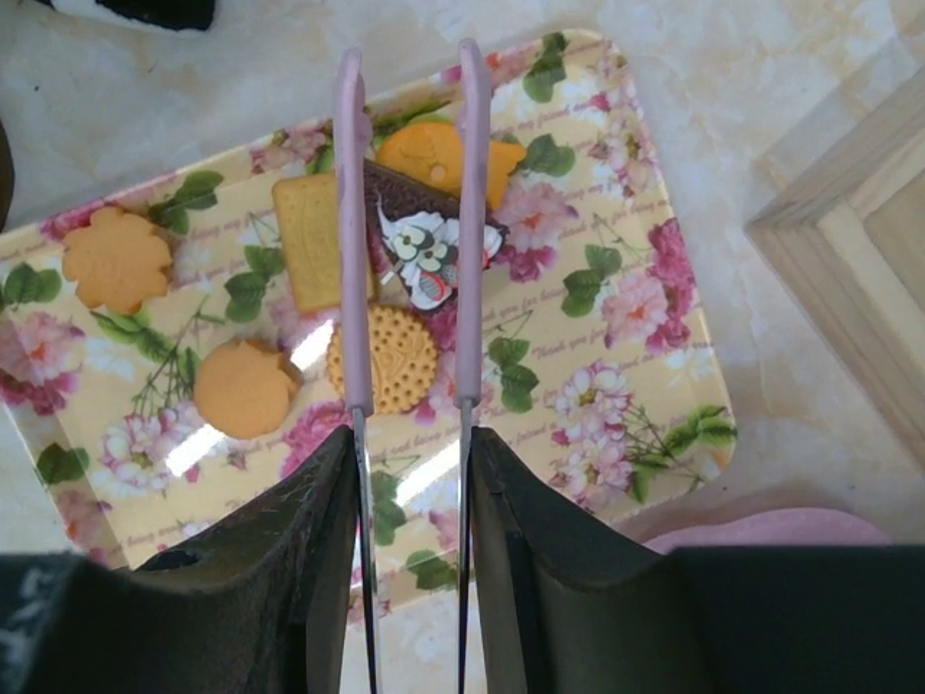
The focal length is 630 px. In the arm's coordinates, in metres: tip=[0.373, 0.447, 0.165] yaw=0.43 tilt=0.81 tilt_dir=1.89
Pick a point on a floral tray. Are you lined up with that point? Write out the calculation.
Floral tray: pixel (606, 393)
Going straight down, the gripper lands at: (391, 380)
Gap right in the picture ≈ 0.101 m
Gap up in the picture ≈ -0.009 m
Picture right, in the arm's axes = (cos(yaw), sin(yaw)) = (cos(0.43), sin(0.43)) = (0.909, 0.417)
Picture up, in the arm's axes = (-sin(yaw), cos(yaw)) = (-0.417, 0.909)
Move = gap right × picture right + gap up × picture up = 0.101 × (0.909, 0.417) + (-0.009) × (-0.417, 0.909) = (0.096, 0.034) m
Goal = tip + move = (0.373, 0.447) + (0.096, 0.034) = (0.469, 0.481) m
Length of the move = √(0.096² + 0.034²) = 0.102 m
Lined up (within 0.02 m)? 0.102 ≥ 0.02, so no
